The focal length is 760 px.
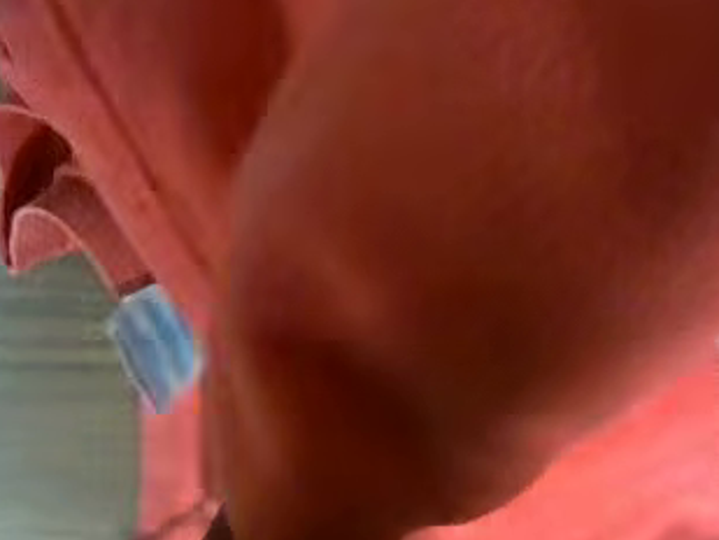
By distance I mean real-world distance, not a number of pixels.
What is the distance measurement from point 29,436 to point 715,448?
0.752 ft

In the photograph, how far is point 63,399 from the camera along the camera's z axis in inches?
10.02

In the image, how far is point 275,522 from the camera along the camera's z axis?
0.250ft

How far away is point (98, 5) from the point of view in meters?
0.176

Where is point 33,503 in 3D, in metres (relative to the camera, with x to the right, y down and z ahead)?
(-0.119, 0.085, 0.270)

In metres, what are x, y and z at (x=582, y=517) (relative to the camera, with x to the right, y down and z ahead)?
(0.071, 0.079, 0.251)

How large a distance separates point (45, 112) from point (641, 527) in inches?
8.88

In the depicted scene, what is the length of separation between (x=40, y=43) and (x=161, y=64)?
3.7cm

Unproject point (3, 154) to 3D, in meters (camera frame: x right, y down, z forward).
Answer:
(-0.103, -0.033, 0.209)

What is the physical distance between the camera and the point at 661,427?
0.800ft

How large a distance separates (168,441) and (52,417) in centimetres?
4.3

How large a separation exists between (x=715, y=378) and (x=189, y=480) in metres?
0.172

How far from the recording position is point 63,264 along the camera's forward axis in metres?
0.237

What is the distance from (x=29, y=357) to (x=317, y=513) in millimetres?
203

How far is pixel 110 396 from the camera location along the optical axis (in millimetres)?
253

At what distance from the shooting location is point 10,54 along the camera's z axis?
18.7 centimetres

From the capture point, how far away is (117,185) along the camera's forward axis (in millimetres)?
186

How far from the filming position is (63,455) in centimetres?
26.2
